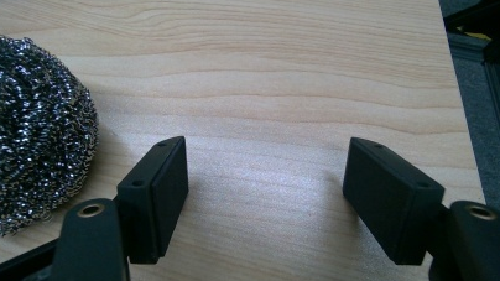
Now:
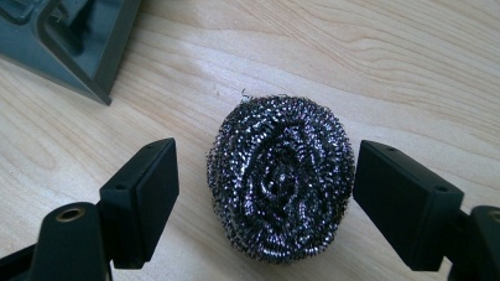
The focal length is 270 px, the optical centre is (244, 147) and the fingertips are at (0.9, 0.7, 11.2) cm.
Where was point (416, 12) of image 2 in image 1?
out of view
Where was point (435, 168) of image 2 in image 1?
[231, 96]
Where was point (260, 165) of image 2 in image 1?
out of view
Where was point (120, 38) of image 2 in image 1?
out of view
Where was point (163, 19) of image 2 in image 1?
out of view
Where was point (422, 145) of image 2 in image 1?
[214, 78]
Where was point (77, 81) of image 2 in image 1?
out of view
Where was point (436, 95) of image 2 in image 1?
[221, 36]
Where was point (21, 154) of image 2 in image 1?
out of view
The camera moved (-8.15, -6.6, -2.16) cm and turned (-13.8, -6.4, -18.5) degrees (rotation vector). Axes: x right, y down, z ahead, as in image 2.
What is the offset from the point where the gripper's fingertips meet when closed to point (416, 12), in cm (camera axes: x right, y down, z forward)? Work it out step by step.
Same point in image 1: out of view, so can't triangulate
Depth ≈ 16.9 cm
Right of the camera = (x − centre x) × depth ÷ focal length = (416 − 244) × 16.9 ÷ 270 = 10.8 cm
Down from the camera = (y − centre y) × depth ÷ focal length = (12 − 147) × 16.9 ÷ 270 = -8.4 cm
From the fingertips = (right, down, depth) − fingertips = (10.8, -8.4, 16.9) − (0.9, 0.7, 11.2) = (9.9, -9.1, 5.7) cm
Between the fingers? no
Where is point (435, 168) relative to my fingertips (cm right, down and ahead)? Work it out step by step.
Same point in image 1: (231, 96)
Lens distortion: small
With the camera's turn undone = (231, 96) rotated by (13.8, 6.4, 18.5) degrees = (290, 28)
Disparity in x = 290 − 435 = -145 px
Pixels from centre = 290 − 244 = 46 px
Depth = (focal length × move right − pixels from centre × move ahead) ÷ disparity = (270 × (-8.15) − 46 × (-2.16)) ÷ (-145) = (-2200.5 − (-99.36)) ÷ (-145) = -2101.14 ÷ (-145) = 14.5 cm
Right of the camera = (x − centre x) × depth ÷ focal length = (435 − 244) × 14.5 ÷ 270 = 10.3 cm
Down from the camera = (y − centre y) × depth ÷ focal length = (168 − 147) × 14.5 ÷ 270 = 1.1 cm
From the fingertips = (right, down, depth) − fingertips = (10.3, 1.1, 14.5) − (0.9, 0.7, 11.2) = (9.4, 0.4, 3.3) cm
Between the fingers? no
